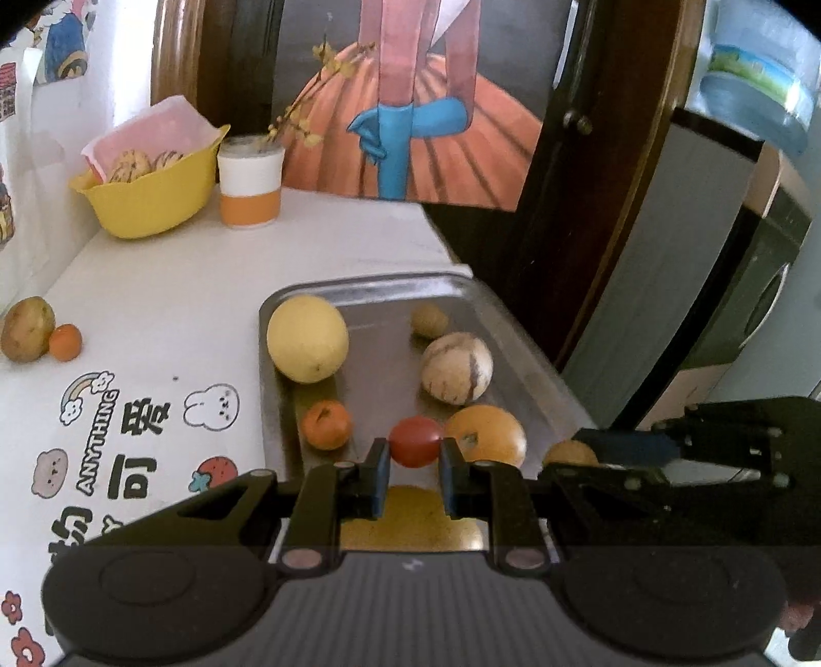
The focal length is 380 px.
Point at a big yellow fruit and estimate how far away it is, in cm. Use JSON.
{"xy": [306, 330], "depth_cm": 22.4}
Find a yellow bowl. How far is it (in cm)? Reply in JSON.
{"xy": [167, 197], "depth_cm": 33.2}
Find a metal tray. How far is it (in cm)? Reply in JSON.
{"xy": [377, 380], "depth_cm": 26.6}
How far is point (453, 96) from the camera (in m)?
0.654
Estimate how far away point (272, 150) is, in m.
0.372
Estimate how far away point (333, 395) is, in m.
0.249
